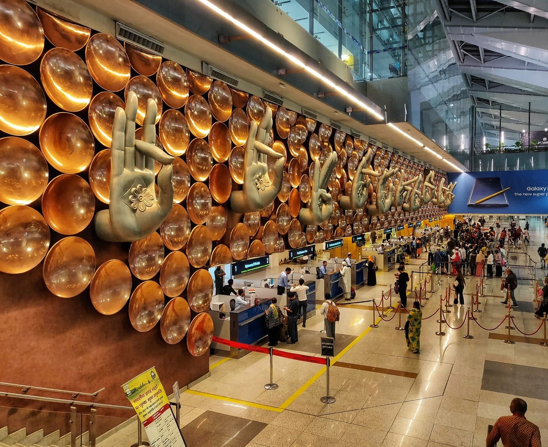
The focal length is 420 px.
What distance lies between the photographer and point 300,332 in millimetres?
10984

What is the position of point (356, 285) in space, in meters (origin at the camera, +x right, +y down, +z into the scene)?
(3.40, 2.55, 17.11)

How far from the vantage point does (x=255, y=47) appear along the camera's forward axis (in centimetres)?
625

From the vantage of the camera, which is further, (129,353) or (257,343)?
(257,343)

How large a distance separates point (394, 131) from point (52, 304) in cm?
1040

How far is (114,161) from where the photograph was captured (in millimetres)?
4398

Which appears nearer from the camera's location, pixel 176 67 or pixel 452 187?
pixel 176 67

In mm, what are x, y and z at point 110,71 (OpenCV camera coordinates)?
(-1974, -1837, 5031)

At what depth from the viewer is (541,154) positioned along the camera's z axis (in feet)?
80.3

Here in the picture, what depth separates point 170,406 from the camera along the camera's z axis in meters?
4.66

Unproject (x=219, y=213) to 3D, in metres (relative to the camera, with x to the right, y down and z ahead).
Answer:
(-0.90, -0.16, 6.90)

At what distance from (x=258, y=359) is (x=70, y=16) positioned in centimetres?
686

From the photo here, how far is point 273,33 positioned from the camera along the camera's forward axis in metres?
5.43

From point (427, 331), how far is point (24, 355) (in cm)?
948

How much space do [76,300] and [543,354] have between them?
31.0ft

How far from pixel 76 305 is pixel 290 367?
4.75 metres

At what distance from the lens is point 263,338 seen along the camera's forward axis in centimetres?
1032

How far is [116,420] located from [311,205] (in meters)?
5.39

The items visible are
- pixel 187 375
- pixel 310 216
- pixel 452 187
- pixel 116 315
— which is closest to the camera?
pixel 116 315

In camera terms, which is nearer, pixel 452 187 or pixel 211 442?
pixel 211 442

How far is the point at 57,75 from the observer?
4.46 metres

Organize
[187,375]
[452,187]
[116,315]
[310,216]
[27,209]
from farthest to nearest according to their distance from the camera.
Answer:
[452,187] → [310,216] → [187,375] → [116,315] → [27,209]

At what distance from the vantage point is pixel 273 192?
665 cm
